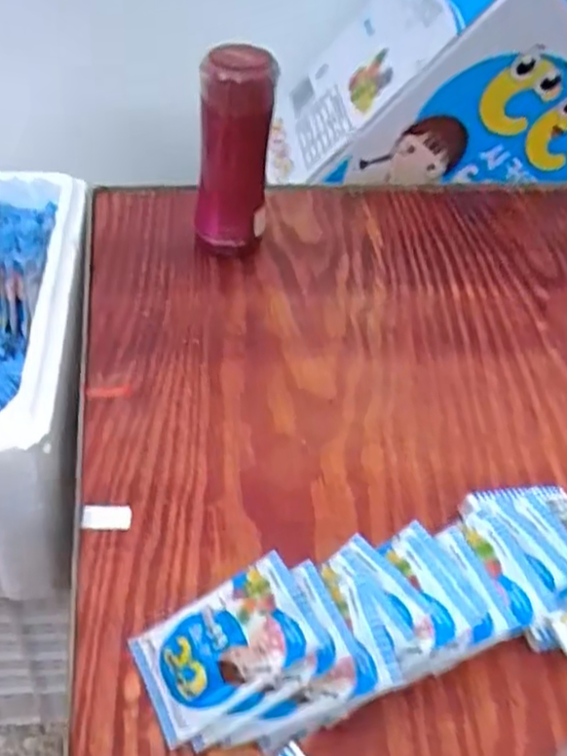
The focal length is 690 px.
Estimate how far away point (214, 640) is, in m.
0.39
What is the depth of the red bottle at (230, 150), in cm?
65.6
